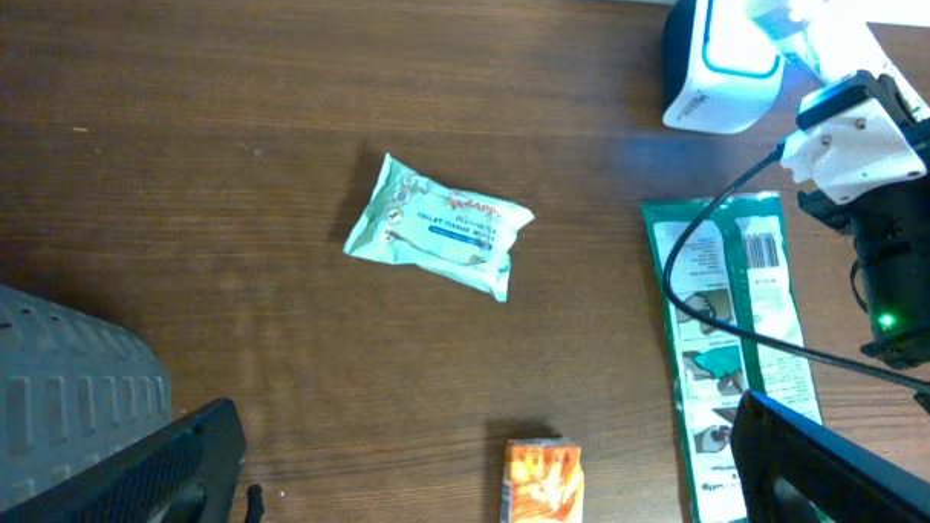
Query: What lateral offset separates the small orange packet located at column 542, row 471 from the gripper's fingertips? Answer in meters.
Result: 0.037 to the right
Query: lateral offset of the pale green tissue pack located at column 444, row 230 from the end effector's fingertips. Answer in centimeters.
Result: 3.5 to the left
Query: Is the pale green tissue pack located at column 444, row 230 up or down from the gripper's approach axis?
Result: down
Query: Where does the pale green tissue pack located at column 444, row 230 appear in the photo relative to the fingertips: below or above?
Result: above
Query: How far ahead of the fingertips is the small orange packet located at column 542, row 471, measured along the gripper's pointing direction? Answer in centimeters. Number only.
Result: 18.0
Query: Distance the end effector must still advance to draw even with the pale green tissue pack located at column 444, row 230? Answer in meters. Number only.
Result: 0.266
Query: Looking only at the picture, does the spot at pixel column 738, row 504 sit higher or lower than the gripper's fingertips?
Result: lower
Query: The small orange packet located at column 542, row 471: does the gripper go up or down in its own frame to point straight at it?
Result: down
